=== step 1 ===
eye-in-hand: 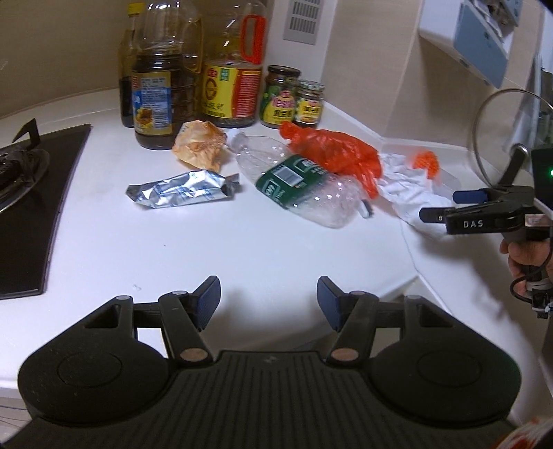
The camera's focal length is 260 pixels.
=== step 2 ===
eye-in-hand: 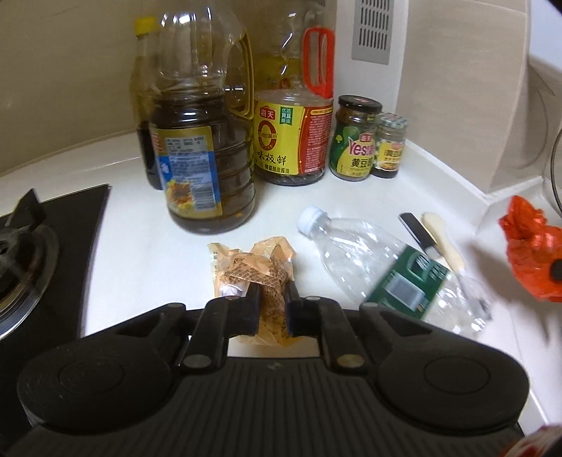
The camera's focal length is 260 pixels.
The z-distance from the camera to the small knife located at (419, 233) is 29.1 centimetres.
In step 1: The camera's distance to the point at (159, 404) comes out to 4.0 centimetres.
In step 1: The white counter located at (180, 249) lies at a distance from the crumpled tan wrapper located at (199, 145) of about 15.3 centimetres.
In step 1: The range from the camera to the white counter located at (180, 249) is 23.6 centimetres.
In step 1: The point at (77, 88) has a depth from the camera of 41.4 centimetres.
